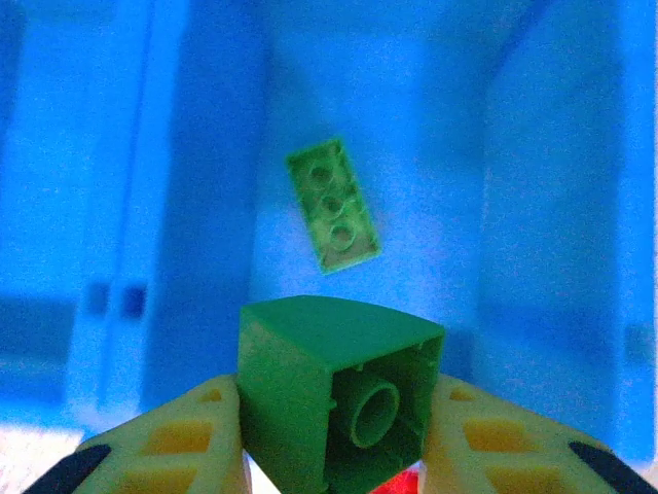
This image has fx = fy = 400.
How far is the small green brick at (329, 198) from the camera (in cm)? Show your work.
Physical span ≈ 6.2 cm
Opposite edges: (312, 148), (353, 263)
Apparent span = √((353 − 312)² + (263 − 148)²) = 122 px
Depth = focal length × physical span / apparent span = 400 × 6.2 / 122 = 20.3 cm
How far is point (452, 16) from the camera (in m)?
0.219
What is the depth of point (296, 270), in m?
0.221
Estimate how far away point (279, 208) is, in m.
0.224
